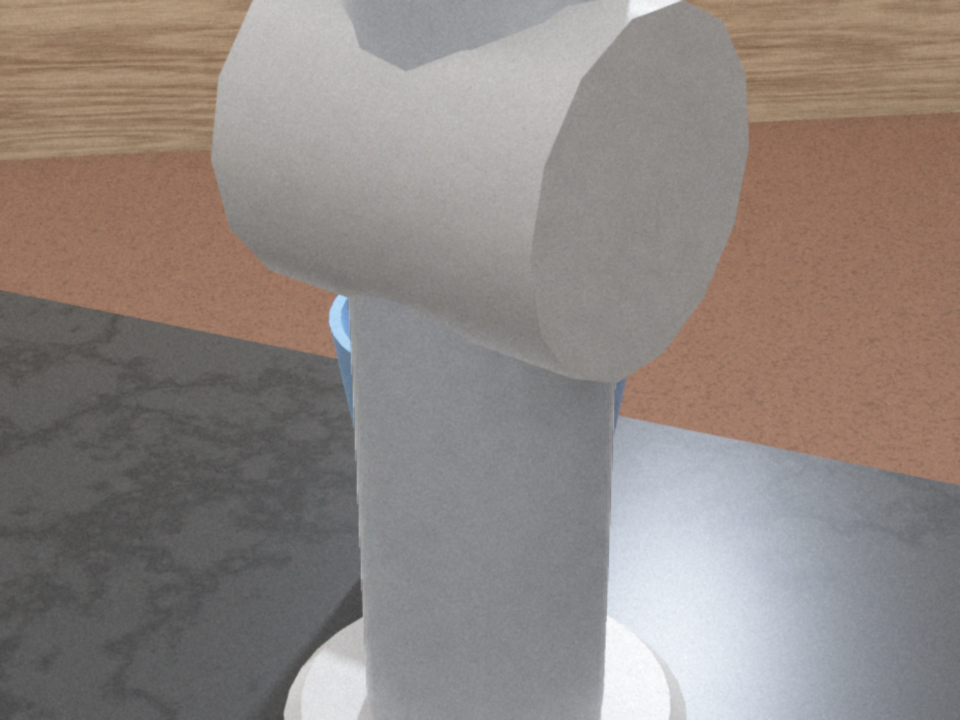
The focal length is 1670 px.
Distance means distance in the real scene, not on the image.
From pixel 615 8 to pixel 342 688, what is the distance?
0.562 feet

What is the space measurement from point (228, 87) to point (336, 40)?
2.4 cm

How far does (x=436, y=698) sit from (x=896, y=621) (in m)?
0.164

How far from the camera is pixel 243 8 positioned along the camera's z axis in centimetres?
316.9

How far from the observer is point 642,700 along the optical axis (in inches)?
14.49

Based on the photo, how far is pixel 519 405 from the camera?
30.8cm

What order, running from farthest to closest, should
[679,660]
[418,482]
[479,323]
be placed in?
[679,660] → [418,482] → [479,323]

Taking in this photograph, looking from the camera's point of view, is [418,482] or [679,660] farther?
[679,660]

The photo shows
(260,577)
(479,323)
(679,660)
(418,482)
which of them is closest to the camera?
(479,323)

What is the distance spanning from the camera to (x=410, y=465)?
0.318 m

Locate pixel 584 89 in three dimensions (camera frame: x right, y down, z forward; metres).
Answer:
(0.017, -0.043, 0.266)

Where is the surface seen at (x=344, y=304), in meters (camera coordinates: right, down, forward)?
(-0.037, -0.015, 0.450)

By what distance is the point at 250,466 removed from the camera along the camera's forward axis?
0.525 m

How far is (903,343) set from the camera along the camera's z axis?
2528 mm

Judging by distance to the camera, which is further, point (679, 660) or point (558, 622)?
point (679, 660)

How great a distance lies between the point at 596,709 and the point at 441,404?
0.293 feet

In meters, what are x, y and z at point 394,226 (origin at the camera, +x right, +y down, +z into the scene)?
(-0.015, -0.023, 0.285)

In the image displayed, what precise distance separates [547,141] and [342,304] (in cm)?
19.3

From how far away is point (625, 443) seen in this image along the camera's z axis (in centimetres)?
53.6

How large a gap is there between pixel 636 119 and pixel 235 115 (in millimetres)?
74

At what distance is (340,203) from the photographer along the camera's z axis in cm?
29.1

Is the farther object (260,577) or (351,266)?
(260,577)

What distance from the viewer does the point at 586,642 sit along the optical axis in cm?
34.6
